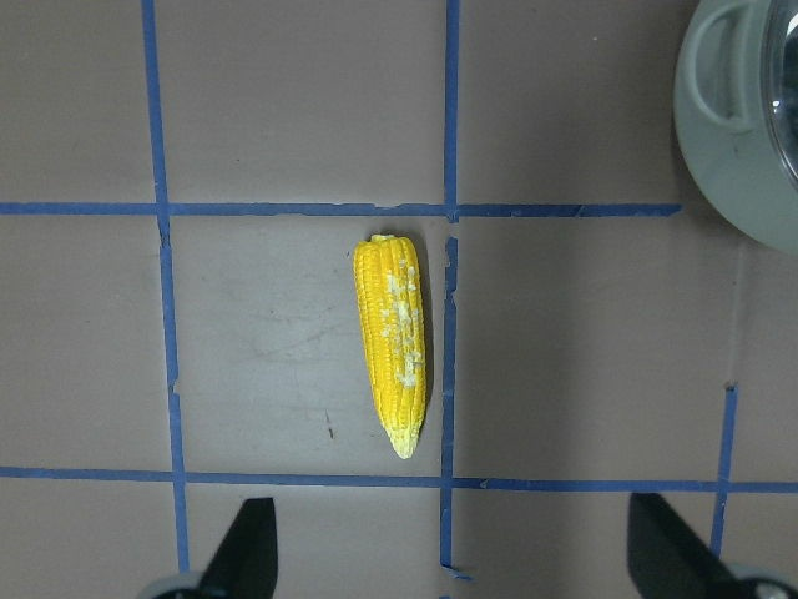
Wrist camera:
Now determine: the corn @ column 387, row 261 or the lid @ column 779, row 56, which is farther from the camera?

The corn.

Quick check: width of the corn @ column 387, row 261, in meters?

0.047 meters.

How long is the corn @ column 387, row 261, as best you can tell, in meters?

0.187 meters.

